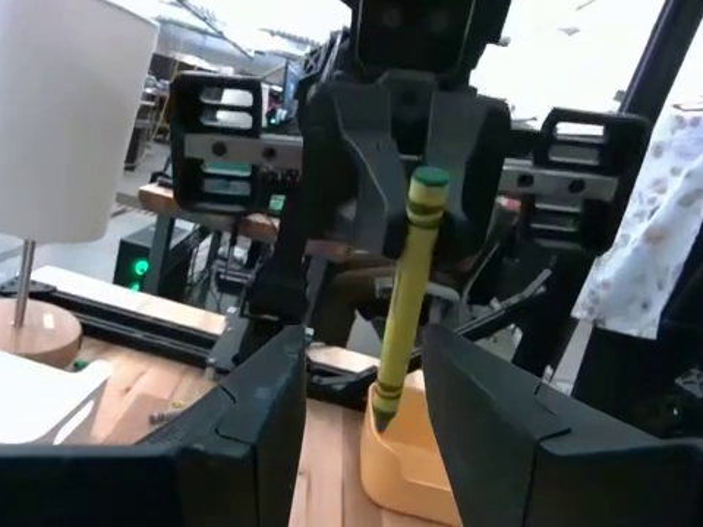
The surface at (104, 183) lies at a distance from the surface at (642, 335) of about 235.5cm.
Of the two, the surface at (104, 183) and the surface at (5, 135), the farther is the surface at (104, 183).
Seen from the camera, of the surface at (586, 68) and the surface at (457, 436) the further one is the surface at (586, 68).
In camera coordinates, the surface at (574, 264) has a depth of 61.3cm.
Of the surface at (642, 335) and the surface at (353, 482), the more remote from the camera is the surface at (642, 335).
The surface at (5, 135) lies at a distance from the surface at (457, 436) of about 51.9cm.
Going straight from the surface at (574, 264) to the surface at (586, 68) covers 463.0cm.
